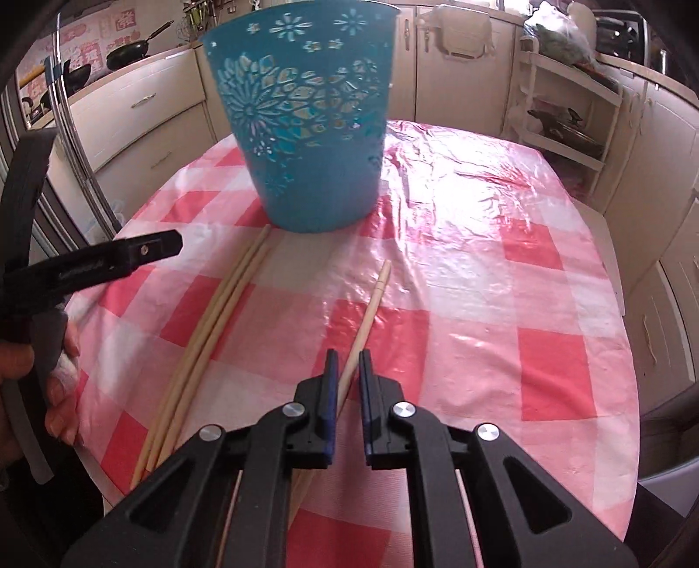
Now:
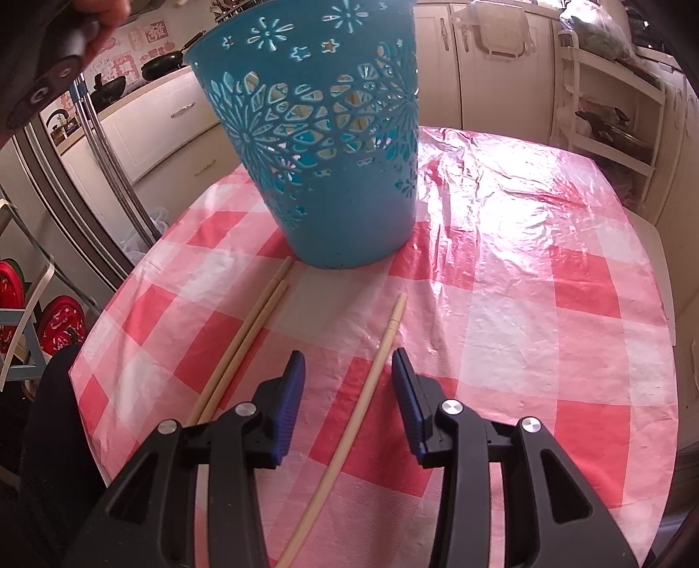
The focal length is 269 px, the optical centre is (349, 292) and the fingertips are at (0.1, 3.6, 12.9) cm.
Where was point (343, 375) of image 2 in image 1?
[329, 314]
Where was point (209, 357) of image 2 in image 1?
[194, 315]
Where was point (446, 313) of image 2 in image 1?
[412, 263]
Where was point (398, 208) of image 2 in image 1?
[369, 180]
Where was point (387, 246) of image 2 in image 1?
[358, 212]
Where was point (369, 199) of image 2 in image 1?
[347, 168]
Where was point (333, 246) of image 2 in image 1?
[312, 210]
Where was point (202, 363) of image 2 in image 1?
[189, 322]
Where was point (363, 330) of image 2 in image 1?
[342, 278]
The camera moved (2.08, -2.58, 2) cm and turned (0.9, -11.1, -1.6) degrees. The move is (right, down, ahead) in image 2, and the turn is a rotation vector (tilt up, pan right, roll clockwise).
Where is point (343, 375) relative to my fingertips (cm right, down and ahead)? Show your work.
Same point in image 1: (329, 314)
Lens distortion: small
With the camera's turn undone = (329, 314) rotated by (-0.9, 11.1, 1.6) degrees = (381, 319)
Disparity in y = 319 - 375 = -56 px
Pixels from centre = 319 - 292 = 27 px
Depth = (focal length · move down - pixels from centre · move ahead) / disparity = (269 · (-2.58) - 27 · 2) / (-56) = (-694.02 - 54) / (-56) = -748.02 / (-56) = 13.4 cm
Right of the camera ≈ -0.3 cm
Down from the camera ≈ 4.3 cm
Offset = (right, down, depth) - fingertips = (-0.3, 4.3, 13.4) - (0.1, 3.6, 12.9) = (-0.4, 0.7, 0.5) cm
Would closing now pinch that exact spot? yes
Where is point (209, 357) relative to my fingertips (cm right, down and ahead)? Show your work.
Same point in image 1: (194, 315)
Lens distortion: large, but it mostly cancels out here
With the camera's turn undone = (194, 315) rotated by (-0.9, 11.1, 1.6) degrees = (256, 314)
Disparity in x = 256 - 209 = 47 px
Pixels from centre = 256 - 349 = -93 px
Depth = (focal length · move right - pixels from centre · move ahead) / disparity = (269 · 2.08 - (-93) · 2) / 47 = (559.52 - (-186)) / 47 = 745.52 / 47 = 15.9 cm
Right of the camera ≈ -9.4 cm
Down from the camera ≈ 4.4 cm
Offset = (right, down, depth) - fingertips = (-9.4, 4.4, 15.9) - (0.1, 3.6, 12.9) = (-9.5, 0.8, 3.0) cm
Would closing now pinch that exact spot? no
